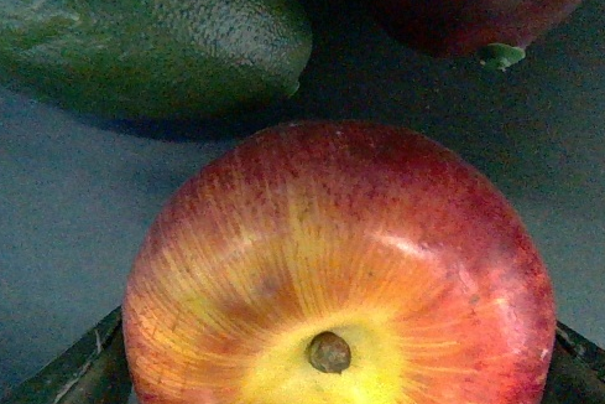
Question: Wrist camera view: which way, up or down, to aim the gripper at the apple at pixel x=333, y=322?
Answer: Up.

